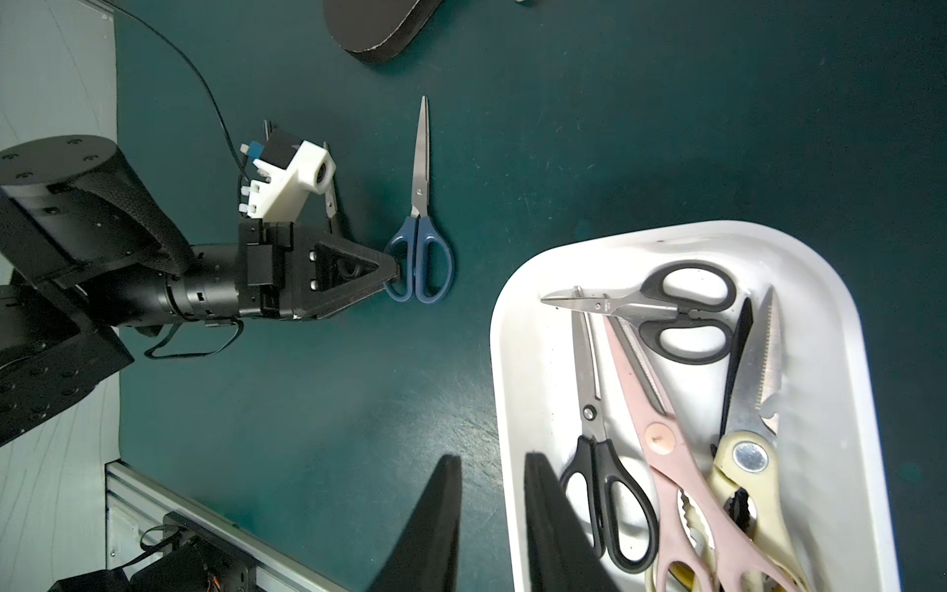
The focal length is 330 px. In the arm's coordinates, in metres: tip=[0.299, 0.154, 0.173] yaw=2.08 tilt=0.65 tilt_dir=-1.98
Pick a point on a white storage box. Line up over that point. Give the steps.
White storage box: at (528, 359)
Spot straight below the gripper: (572, 377)
Gap right in the image ≈ -0.027 m
Gap up in the image ≈ 0.013 m
Image right, in the arm's axes = (cos(yaw), sin(yaw)) = (cos(2.08), sin(2.08)) = (-0.487, 0.873)
Image up, in the arm's axes = (-sin(yaw), cos(yaw)) = (-0.873, -0.487)
Move = gap right × image right + gap up × image up = -0.027 × (-0.487, 0.873) + 0.013 × (-0.873, -0.487) = (0.002, -0.030) m
New position = tip + move = (0.299, 0.154) + (0.002, -0.030) = (0.301, 0.124) m
Length of the move = √(0.002² + (-0.030)²) = 0.030 m
Lined up to begin with (within 0.02 m)? 0.030 ≥ 0.02, so no
